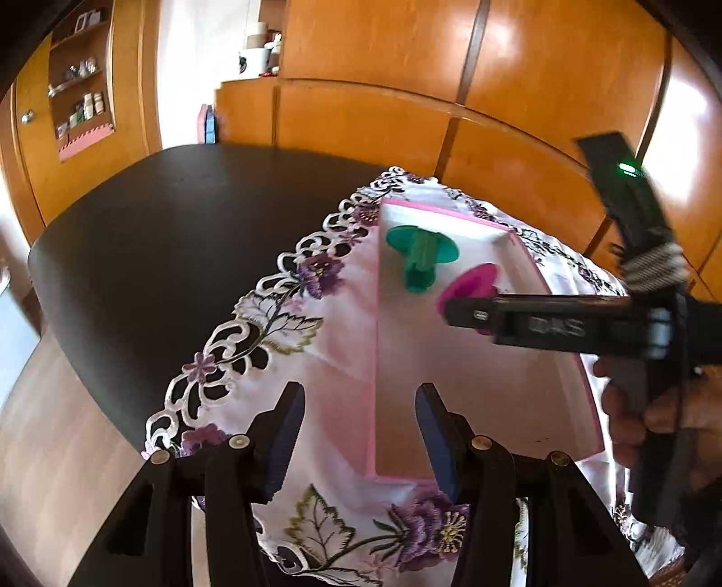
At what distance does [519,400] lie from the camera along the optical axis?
0.619ft

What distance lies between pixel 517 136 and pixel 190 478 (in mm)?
590

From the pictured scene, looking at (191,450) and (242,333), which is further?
(242,333)

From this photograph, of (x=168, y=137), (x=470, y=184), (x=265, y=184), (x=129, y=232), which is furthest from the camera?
(x=168, y=137)

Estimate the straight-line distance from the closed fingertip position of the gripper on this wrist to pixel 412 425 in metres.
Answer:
0.06

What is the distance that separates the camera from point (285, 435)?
87 mm

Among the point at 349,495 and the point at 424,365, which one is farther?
the point at 424,365

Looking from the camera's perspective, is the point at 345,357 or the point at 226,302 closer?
the point at 345,357

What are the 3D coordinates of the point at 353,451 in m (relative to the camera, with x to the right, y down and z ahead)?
(-0.003, 0.082, 0.154)

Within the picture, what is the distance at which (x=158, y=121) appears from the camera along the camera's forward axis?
1.03 metres

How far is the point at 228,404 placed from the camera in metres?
0.16

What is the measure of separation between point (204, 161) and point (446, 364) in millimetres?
591

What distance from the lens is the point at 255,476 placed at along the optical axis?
0.07 m

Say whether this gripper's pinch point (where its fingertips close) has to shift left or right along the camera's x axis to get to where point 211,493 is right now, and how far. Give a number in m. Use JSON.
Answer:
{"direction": "left", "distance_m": 0.037}

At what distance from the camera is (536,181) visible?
408 mm

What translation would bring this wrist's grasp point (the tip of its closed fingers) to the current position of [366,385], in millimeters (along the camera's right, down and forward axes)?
(6, 13, 54)

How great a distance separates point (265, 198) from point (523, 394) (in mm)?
384

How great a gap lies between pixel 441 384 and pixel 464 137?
18.10 inches

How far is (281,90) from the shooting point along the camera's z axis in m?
0.44

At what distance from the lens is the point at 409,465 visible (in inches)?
5.95

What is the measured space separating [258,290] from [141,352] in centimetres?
11.9

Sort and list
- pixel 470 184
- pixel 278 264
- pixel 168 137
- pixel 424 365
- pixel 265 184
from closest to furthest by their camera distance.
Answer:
pixel 424 365 → pixel 278 264 → pixel 265 184 → pixel 470 184 → pixel 168 137

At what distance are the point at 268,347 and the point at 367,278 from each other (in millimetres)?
112

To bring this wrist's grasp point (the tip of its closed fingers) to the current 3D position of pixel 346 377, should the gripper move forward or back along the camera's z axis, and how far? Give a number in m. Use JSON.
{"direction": "forward", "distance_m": 0.057}

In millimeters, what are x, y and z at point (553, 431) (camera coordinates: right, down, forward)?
(159, 95, 170)

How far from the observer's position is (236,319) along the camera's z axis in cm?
21.0

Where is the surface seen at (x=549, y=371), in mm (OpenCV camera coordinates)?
(176, 51, 209)
